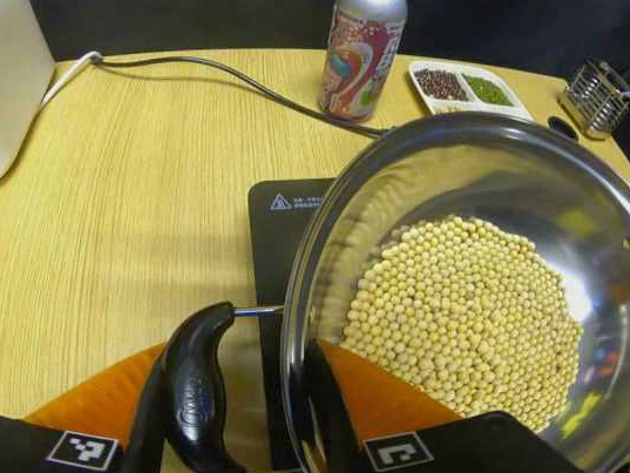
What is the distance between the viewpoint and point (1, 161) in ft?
0.774

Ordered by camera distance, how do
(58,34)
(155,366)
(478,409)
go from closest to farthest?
(155,366) < (478,409) < (58,34)

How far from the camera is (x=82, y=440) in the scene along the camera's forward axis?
6.4 cm

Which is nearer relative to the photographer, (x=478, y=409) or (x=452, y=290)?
(x=478, y=409)

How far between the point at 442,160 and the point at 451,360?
0.126m

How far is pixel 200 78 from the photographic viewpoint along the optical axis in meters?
0.357

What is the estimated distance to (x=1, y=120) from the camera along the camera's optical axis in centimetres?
22.6

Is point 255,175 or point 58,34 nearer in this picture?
point 255,175

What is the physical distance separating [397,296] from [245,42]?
1.484ft

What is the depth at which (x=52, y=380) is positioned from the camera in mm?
185

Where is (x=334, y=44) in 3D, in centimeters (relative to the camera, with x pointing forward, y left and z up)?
(26.8, -2.2, 17.5)

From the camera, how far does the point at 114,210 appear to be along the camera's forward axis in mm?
259

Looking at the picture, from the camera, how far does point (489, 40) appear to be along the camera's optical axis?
516 mm

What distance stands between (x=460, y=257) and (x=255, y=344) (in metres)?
0.142

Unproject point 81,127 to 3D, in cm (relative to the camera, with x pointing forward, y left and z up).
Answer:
(29.7, 22.4, 11.7)

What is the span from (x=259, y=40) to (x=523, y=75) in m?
0.403

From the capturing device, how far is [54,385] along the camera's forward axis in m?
0.184
